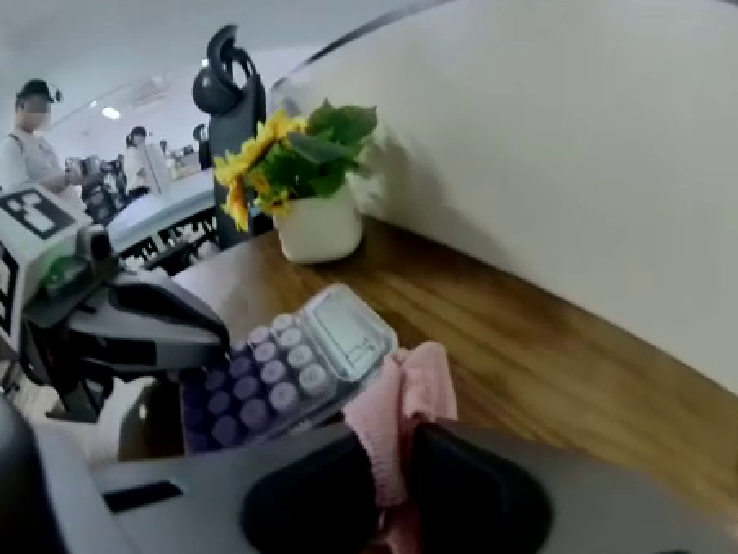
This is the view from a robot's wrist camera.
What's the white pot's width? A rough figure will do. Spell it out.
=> Ninety-nine millimetres.
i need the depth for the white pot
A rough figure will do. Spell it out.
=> Two hundred sixty-seven millimetres.
